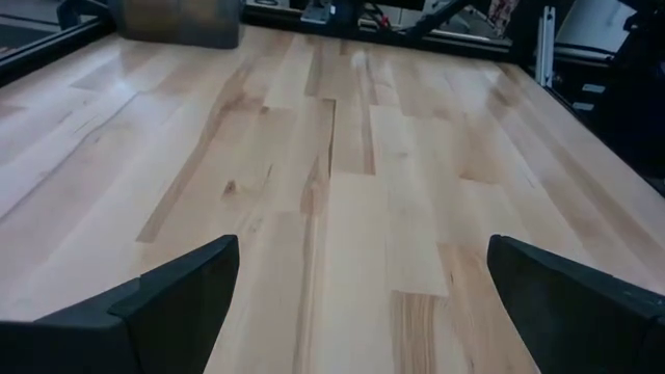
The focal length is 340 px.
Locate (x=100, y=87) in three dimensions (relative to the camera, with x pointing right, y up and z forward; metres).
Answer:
(-0.273, 0.119, 0.387)

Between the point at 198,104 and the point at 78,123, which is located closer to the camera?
the point at 78,123

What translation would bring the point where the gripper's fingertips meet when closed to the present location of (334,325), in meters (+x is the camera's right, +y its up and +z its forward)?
(-0.011, -0.063, 0.095)

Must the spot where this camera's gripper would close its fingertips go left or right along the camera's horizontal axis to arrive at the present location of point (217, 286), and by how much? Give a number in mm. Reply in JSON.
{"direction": "left", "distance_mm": 42}

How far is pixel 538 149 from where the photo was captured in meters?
0.412

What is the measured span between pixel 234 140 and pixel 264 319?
7.82 inches

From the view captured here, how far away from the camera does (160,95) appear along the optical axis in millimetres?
393

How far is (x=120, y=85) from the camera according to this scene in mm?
397

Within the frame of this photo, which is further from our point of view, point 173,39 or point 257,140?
point 173,39

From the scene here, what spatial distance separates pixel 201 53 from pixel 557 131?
0.527m

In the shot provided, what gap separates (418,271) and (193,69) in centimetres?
40.1

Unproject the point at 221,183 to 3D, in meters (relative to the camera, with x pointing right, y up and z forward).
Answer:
(-0.098, 0.006, 0.289)

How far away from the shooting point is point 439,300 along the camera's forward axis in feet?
0.747

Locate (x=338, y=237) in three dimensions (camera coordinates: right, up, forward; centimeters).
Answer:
(0.2, -3.6, 26.0)

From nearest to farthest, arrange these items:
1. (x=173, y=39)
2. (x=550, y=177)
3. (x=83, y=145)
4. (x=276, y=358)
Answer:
1. (x=276, y=358)
2. (x=83, y=145)
3. (x=550, y=177)
4. (x=173, y=39)

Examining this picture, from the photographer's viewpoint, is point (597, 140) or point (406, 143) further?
point (597, 140)

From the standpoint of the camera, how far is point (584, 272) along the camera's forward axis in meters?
0.076

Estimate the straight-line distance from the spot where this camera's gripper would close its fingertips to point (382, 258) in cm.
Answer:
14.5

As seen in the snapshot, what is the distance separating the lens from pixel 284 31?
64.0cm

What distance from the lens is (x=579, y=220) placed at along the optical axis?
1.027 ft

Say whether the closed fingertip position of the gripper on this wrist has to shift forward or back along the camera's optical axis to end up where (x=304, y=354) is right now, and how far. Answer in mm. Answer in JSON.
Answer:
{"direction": "forward", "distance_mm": 79}

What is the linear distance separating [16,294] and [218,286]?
7.35 inches

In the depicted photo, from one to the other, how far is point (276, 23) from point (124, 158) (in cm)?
46.6

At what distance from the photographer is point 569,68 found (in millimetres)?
686

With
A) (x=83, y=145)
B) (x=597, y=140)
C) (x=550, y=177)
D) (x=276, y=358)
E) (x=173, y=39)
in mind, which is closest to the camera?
(x=276, y=358)

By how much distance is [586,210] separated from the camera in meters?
0.328

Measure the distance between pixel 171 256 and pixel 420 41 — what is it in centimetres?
61.7
